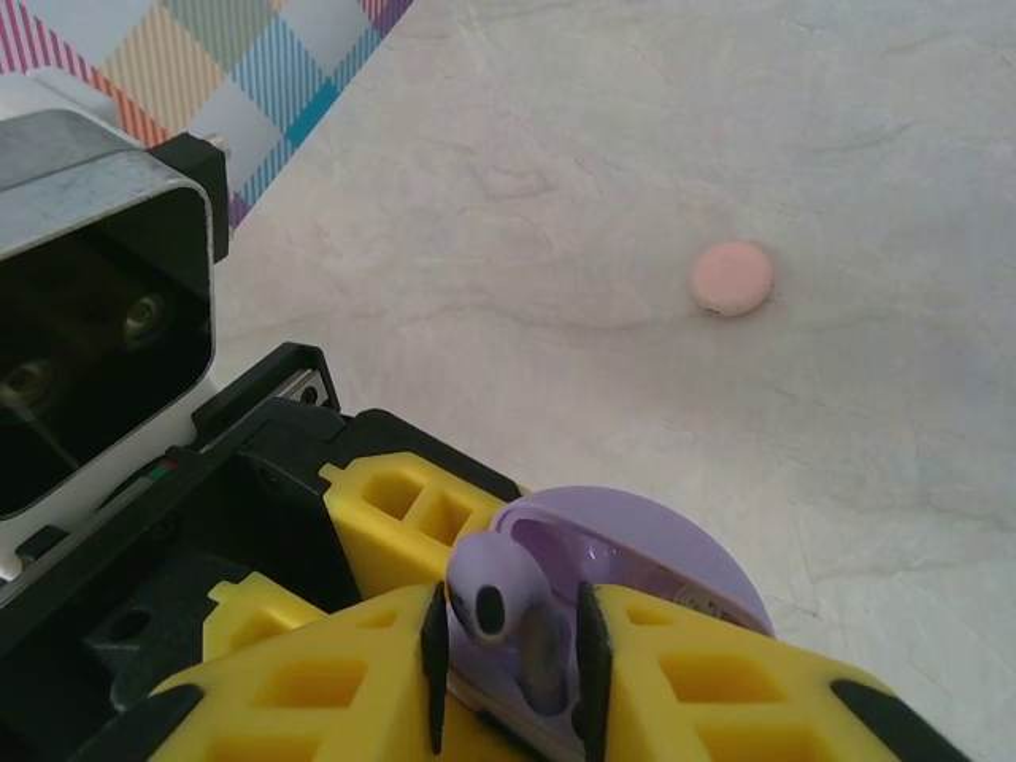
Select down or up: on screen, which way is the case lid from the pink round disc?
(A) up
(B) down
B
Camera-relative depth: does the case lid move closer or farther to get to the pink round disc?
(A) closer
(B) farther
B
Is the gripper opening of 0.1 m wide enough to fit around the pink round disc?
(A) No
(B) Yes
B
